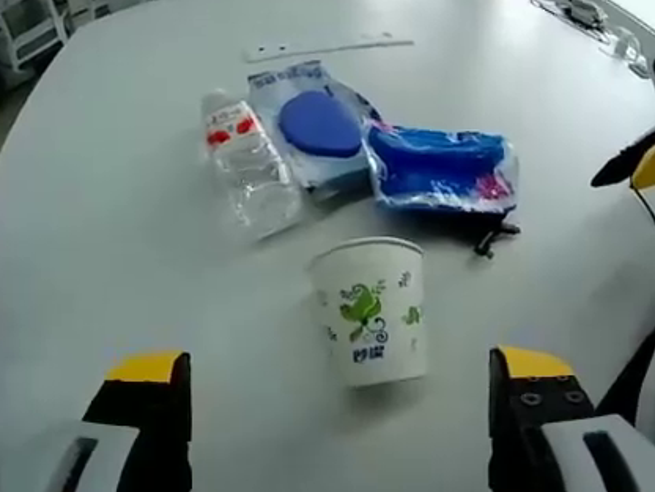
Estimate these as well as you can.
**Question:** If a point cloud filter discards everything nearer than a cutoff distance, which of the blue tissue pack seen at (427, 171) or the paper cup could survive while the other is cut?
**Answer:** the blue tissue pack

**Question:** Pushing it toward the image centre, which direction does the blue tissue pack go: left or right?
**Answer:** left

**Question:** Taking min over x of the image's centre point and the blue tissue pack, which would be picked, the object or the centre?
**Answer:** the centre

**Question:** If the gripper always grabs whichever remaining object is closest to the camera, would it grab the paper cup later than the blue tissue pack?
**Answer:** no

